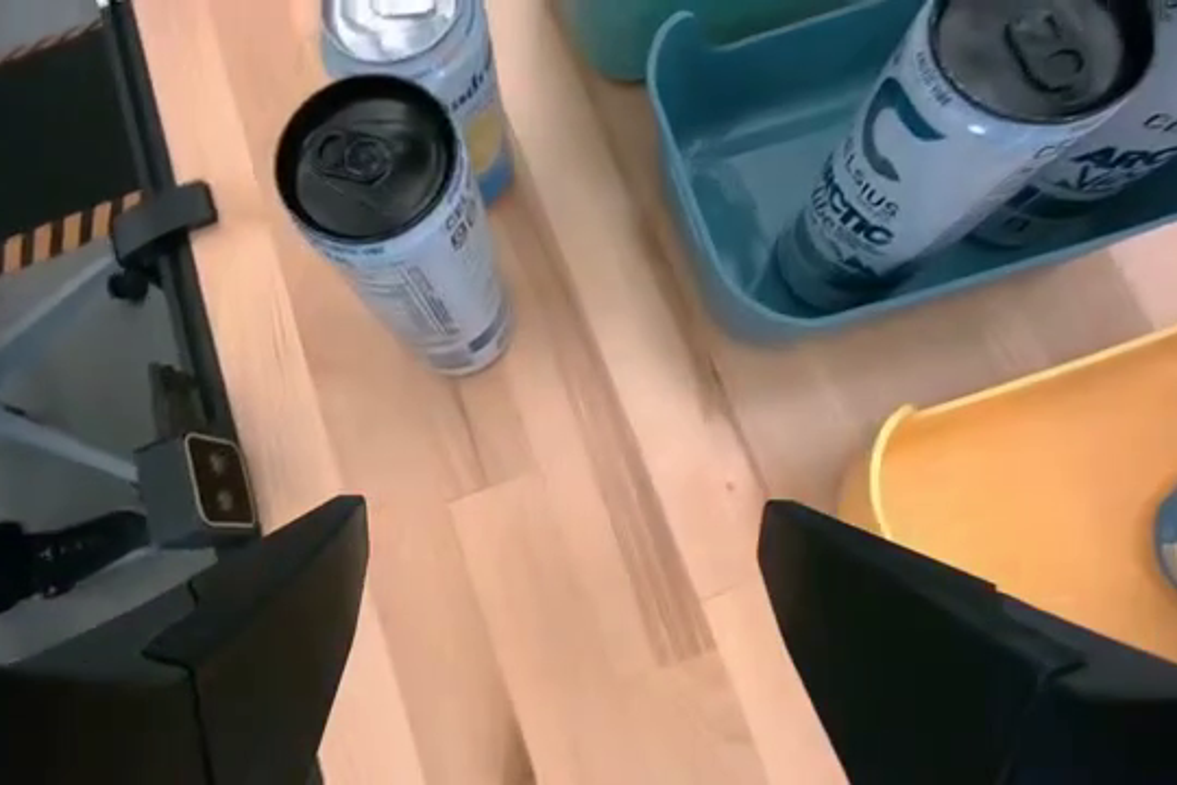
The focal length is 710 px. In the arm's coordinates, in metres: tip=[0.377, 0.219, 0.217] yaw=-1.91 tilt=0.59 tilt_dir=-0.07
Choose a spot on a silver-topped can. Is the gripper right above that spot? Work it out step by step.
Silver-topped can: pixel (413, 40)
Where the gripper would land: (609, 538)
Offset right in the image ≈ -0.060 m
Offset up in the image ≈ 0.172 m
Image right, in the arm's axes = (cos(yaw), sin(yaw)) = (cos(-1.91), sin(-1.91)) = (-0.333, -0.943)
Image up, in the arm's axes = (-sin(yaw), cos(yaw)) = (0.943, -0.333)
Move = offset right × image right + offset up × image up = -0.060 × (-0.333, -0.943) + 0.172 × (0.943, -0.333) = (0.182, -0.001) m
Target = tip + move = (0.377, 0.219) + (0.182, -0.001) = (0.559, 0.218) m
Length of the move = √(0.182² + (-0.001)²) = 0.182 m
Lined up (within 0.02 m)? 0.182 ≥ 0.02, so no
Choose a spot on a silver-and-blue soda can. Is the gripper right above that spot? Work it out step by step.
Silver-and-blue soda can: pixel (1143, 138)
Where the gripper would land: (609, 538)
Offset right in the image ≈ 0.187 m
Offset up in the image ≈ 0.131 m
Image right, in the arm's axes = (cos(yaw), sin(yaw)) = (cos(-1.91), sin(-1.91)) = (-0.333, -0.943)
Image up, in the arm's axes = (-sin(yaw), cos(yaw)) = (0.943, -0.333)
Move = offset right × image right + offset up × image up = 0.187 × (-0.333, -0.943) + 0.131 × (0.943, -0.333) = (0.061, -0.220) m
Target = tip + move = (0.377, 0.219) + (0.061, -0.220) = (0.438, -0.001) m
Length of the move = √(0.061² + (-0.220)²) = 0.228 m
Lined up (within 0.02 m)? 0.228 ≥ 0.02, so no
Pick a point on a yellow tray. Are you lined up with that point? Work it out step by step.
Yellow tray: pixel (1012, 480)
Where the gripper would land: (609, 538)
Offset right in the image ≈ 0.175 m
Offset up in the image ≈ 0.024 m
Image right, in the arm's axes = (cos(yaw), sin(yaw)) = (cos(-1.91), sin(-1.91)) = (-0.333, -0.943)
Image up, in the arm's axes = (-sin(yaw), cos(yaw)) = (0.943, -0.333)
Move = offset right × image right + offset up × image up = 0.175 × (-0.333, -0.943) + 0.024 × (0.943, -0.333) = (-0.036, -0.173) m
Target = tip + move = (0.377, 0.219) + (-0.036, -0.173) = (0.341, 0.046) m
Length of the move = √((-0.036)² + (-0.173)²) = 0.177 m
Lined up (within 0.02 m)? 0.177 ≥ 0.02, so no
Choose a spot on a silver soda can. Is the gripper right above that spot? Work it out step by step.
Silver soda can: pixel (373, 173)
Where the gripper would land: (609, 538)
Offset right in the image ≈ -0.059 m
Offset up in the image ≈ 0.101 m
Image right, in the arm's axes = (cos(yaw), sin(yaw)) = (cos(-1.91), sin(-1.91)) = (-0.333, -0.943)
Image up, in the arm's axes = (-sin(yaw), cos(yaw)) = (0.943, -0.333)
Move = offset right × image right + offset up × image up = -0.059 × (-0.333, -0.943) + 0.101 × (0.943, -0.333) = (0.115, 0.022) m
Target = tip + move = (0.377, 0.219) + (0.115, 0.022) = (0.492, 0.241) m
Length of the move = √(0.115² + 0.022²) = 0.117 m
Lined up (within 0.02 m)? 0.117 ≥ 0.02, so no
